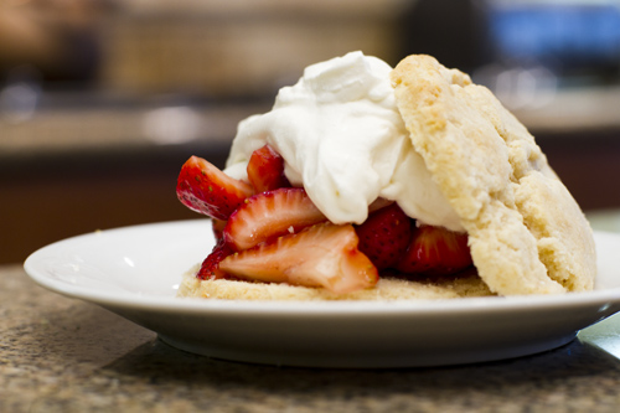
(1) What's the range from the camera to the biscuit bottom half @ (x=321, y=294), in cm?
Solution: 31.9 centimetres
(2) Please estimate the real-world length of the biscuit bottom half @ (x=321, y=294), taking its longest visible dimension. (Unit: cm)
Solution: 8.2 centimetres
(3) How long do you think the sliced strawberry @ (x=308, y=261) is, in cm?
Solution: 3.9 centimetres
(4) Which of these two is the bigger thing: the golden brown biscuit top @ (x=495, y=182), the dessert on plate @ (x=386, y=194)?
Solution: the dessert on plate
